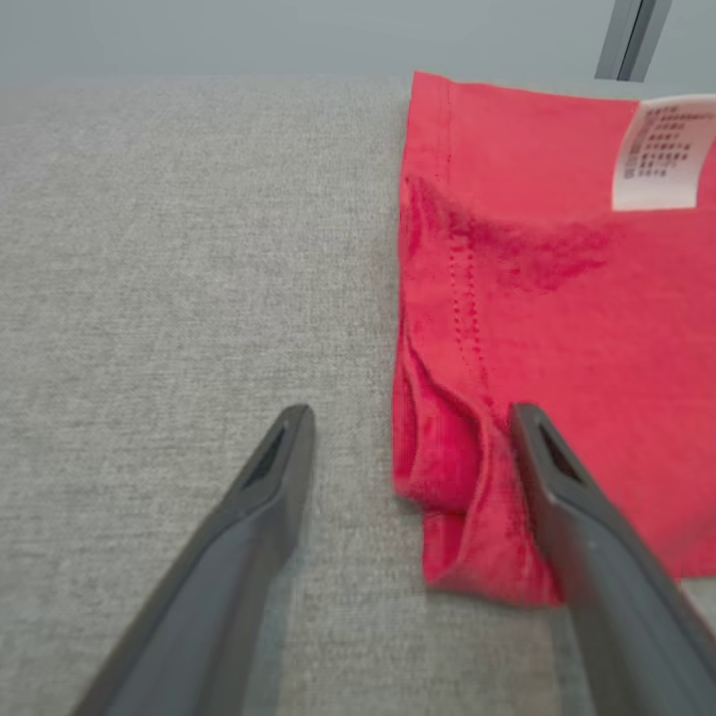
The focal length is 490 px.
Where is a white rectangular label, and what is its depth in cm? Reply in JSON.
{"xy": [676, 123], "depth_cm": 12.4}
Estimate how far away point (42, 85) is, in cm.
24.7
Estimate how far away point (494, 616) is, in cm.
8.7
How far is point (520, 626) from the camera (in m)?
0.086
